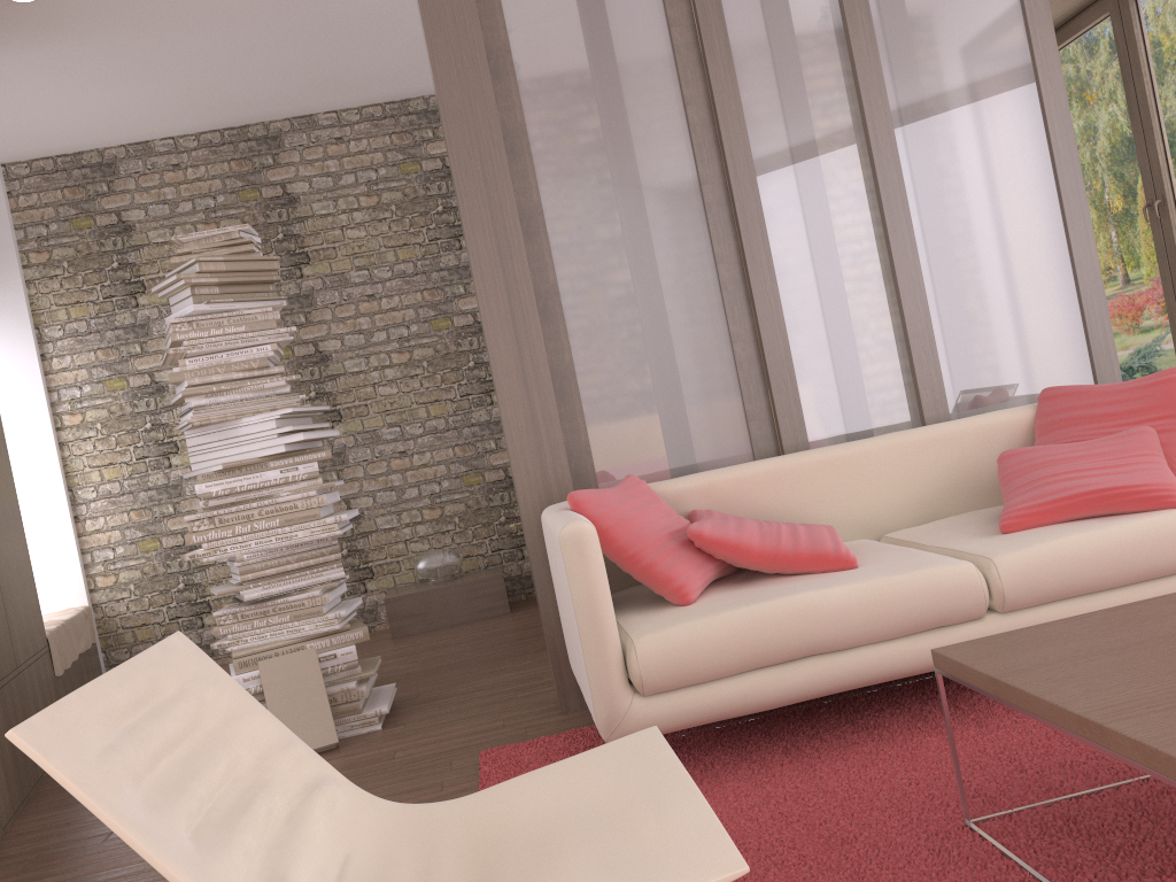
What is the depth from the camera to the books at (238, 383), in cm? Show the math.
Edges: (175, 390), (286, 379)
Real span across the view: about 45.6 cm
Apparent span = sqrt((286 - 175)^2 + (390 - 379)^2) = 112 px
Focal length: about 1020 px
Depth = focal length * real span / apparent span = 1020 * 45.6 / 112 = 415.3 cm
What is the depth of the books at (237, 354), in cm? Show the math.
Edges: (179, 359), (283, 353)
Real span across the view: about 42.6 cm
Apparent span = sqrt((283 - 179)^2 + (359 - 353)^2) = 104 px
Depth = focal length * real span / apparent span = 1020 * 42.6 / 104 = 417.8 cm
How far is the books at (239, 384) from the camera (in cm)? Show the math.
Edges: (174, 391), (287, 379)
Real span across the view: about 46.3 cm
Apparent span = sqrt((287 - 174)^2 + (391 - 379)^2) = 114 px
Depth = focal length * real span / apparent span = 1020 * 46.3 / 114 = 414.3 cm
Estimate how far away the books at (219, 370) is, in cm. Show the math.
Edges: (169, 379), (282, 365)
Real span across the view: about 46.9 cm
Apparent span = sqrt((282 - 169)^2 + (379 - 365)^2) = 114 px
Depth = focal length * real span / apparent span = 1020 * 46.9 / 114 = 419.6 cm
